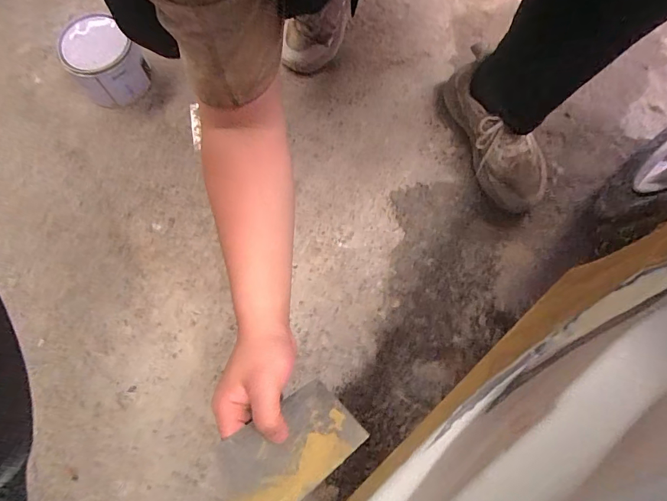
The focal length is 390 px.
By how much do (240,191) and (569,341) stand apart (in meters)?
0.325

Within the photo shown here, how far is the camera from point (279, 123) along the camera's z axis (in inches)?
17.61

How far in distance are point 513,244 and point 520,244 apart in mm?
13

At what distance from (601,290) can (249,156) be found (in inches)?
13.56

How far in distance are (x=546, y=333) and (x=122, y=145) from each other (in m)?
0.732

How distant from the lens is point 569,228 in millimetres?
703

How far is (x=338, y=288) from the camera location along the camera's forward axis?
649mm

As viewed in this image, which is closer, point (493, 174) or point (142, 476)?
point (142, 476)

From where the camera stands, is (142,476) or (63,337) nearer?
(142,476)

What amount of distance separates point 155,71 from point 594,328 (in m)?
0.798

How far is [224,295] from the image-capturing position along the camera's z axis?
64.1 cm

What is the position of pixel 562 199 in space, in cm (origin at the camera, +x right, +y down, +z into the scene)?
(40.8, -9.0, 71.4)

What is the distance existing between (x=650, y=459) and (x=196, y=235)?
2.034ft

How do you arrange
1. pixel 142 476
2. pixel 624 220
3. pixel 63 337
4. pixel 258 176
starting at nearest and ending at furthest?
pixel 258 176 < pixel 624 220 < pixel 142 476 < pixel 63 337

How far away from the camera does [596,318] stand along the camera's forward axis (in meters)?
0.293

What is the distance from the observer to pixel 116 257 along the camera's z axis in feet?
2.121

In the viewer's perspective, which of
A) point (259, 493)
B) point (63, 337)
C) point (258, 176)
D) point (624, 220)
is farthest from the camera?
point (63, 337)

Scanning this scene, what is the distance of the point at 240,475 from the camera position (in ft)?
0.996

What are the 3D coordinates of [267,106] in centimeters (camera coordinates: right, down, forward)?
(-7.7, -16.7, 44.4)

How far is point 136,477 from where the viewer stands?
1.837 feet

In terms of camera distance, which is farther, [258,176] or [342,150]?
[342,150]

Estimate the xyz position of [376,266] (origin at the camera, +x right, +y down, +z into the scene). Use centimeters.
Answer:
(7.1, 2.8, 66.0)

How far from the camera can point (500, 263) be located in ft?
2.232
